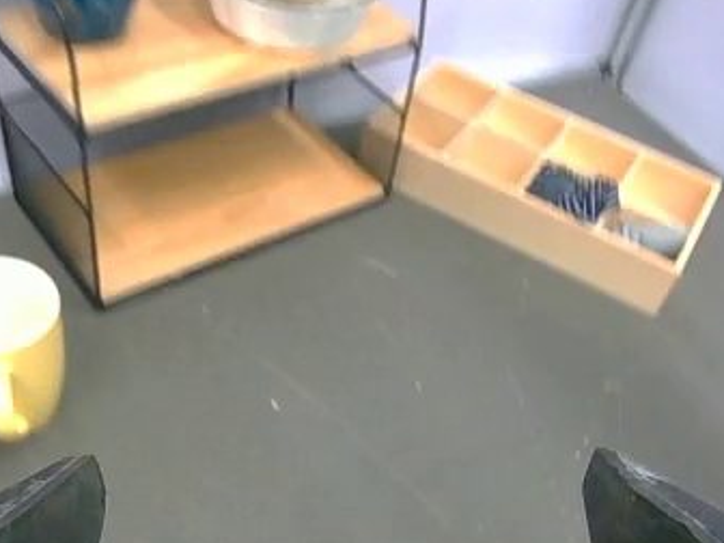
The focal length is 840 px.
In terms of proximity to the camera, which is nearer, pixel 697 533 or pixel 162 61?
pixel 697 533

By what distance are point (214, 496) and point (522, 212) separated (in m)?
0.379

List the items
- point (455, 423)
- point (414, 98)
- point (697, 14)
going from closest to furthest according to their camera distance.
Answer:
point (455, 423), point (414, 98), point (697, 14)

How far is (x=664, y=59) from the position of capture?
41.59 inches

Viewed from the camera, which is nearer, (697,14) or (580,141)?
(580,141)

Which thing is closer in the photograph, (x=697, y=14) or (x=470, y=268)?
(x=470, y=268)

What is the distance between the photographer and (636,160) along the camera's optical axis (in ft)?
2.784

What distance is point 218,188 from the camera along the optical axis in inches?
29.88

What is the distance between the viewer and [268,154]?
806mm

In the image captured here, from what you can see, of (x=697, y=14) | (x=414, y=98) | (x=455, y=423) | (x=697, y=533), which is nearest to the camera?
(x=697, y=533)

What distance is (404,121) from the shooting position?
2.520 feet

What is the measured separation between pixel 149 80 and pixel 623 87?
711 mm

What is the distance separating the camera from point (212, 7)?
0.652m

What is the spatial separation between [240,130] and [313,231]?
0.466 feet

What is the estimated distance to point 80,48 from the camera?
606mm

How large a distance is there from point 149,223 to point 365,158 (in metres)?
0.228

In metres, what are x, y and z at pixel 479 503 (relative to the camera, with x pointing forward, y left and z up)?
(0.580, -0.082, -0.162)

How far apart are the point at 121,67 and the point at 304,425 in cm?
28.2

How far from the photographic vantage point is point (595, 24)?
1064 millimetres

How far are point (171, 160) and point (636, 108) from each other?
56.4 centimetres

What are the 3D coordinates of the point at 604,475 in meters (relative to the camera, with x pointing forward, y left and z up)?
(0.138, -0.040, -0.034)

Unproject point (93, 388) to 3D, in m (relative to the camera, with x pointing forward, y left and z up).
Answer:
(0.597, 0.194, -0.085)

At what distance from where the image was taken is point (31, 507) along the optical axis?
0.369 ft
